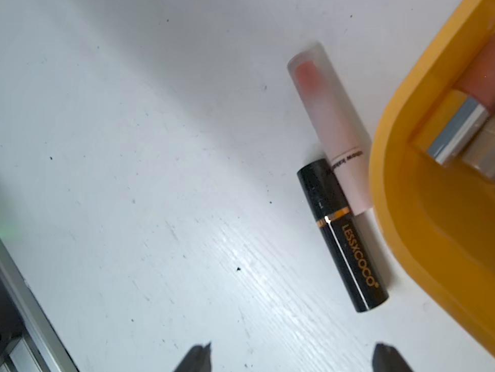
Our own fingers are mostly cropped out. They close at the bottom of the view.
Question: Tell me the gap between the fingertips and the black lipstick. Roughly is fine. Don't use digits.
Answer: Ten centimetres.

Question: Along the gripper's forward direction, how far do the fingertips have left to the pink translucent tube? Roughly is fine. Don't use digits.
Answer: Twelve centimetres.

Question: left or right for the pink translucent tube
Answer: Right.

